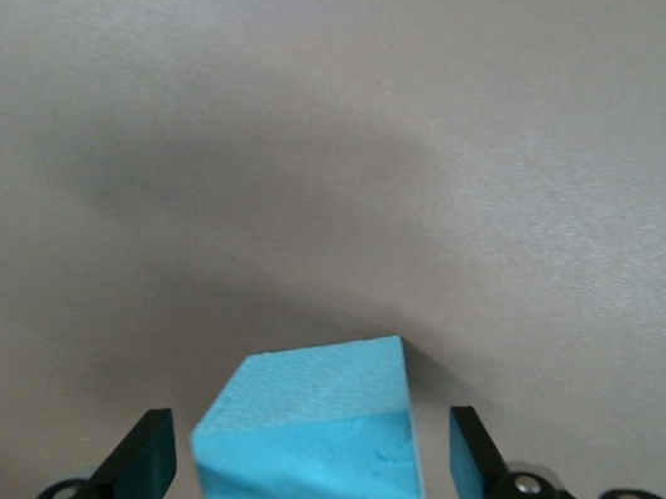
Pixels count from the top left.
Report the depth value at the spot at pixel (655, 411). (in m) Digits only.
0.169
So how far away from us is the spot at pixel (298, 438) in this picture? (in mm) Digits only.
126
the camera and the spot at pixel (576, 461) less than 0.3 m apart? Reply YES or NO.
YES
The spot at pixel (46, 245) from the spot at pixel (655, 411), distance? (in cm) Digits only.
22.9
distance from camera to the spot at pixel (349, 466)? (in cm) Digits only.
12.6
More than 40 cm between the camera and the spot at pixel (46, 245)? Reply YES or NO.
NO
